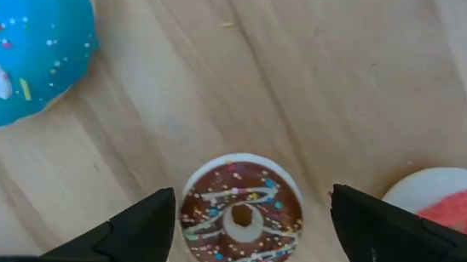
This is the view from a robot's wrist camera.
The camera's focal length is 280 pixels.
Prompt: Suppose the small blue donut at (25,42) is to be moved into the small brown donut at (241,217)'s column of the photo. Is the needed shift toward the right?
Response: yes

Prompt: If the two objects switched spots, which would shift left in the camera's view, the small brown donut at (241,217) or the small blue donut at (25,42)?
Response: the small brown donut

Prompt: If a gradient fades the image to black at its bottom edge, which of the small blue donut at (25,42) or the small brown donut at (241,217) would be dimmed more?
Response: the small brown donut

